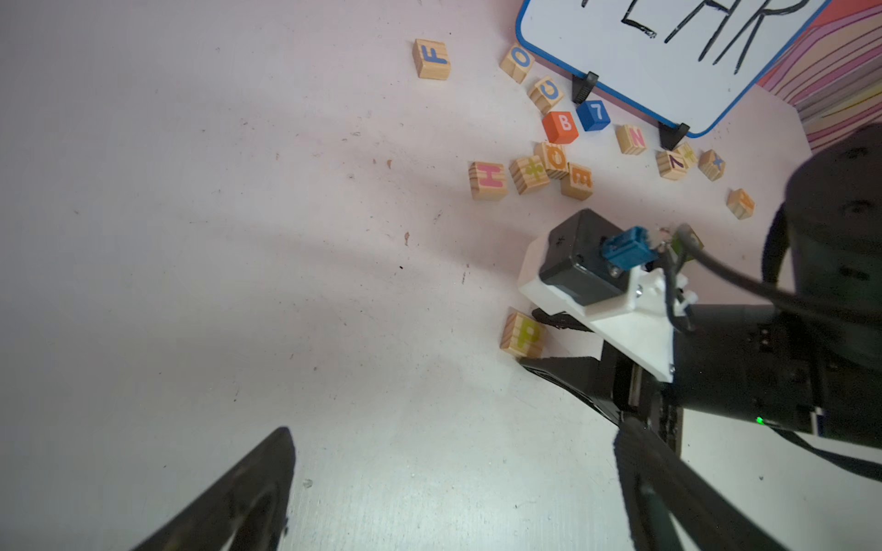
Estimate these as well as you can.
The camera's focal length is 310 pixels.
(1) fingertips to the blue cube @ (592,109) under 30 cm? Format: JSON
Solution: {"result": false}
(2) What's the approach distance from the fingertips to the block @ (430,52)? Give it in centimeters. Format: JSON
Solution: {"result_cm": 28.2}
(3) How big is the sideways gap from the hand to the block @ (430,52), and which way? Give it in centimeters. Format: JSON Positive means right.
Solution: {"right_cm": -1.0}
